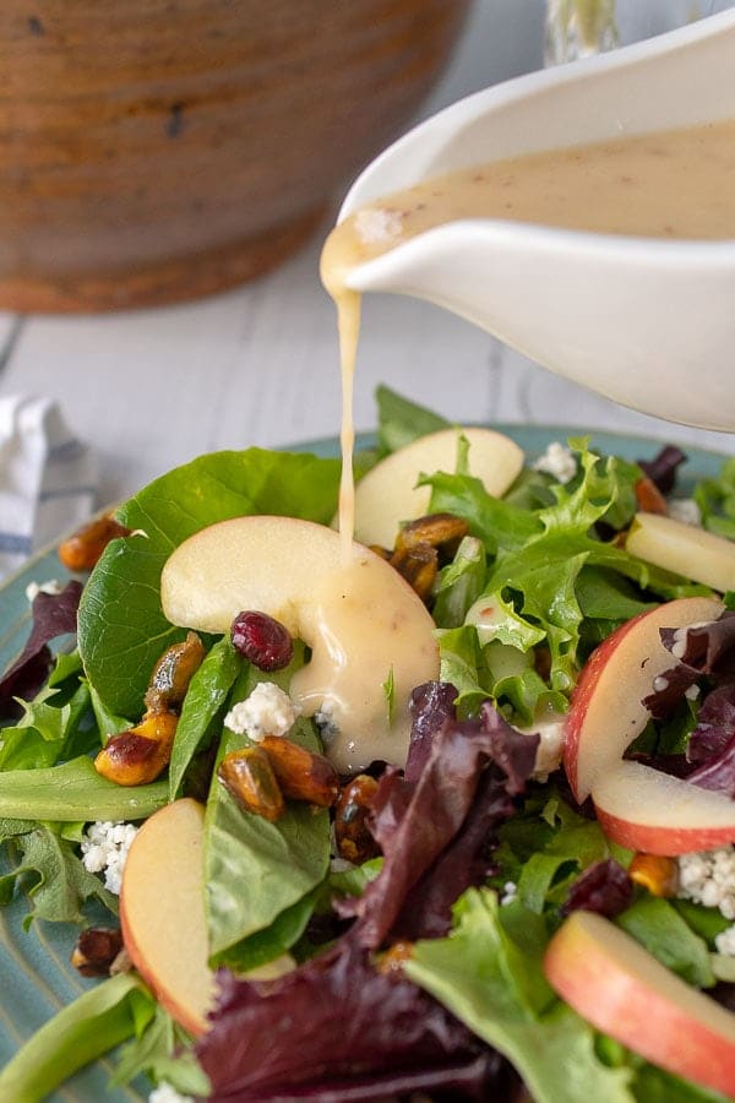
how far apart the white cheese crumble @ x=108, y=851 and the apple slice @ x=320, y=614
[cm] No need to be exact. Answer: 7
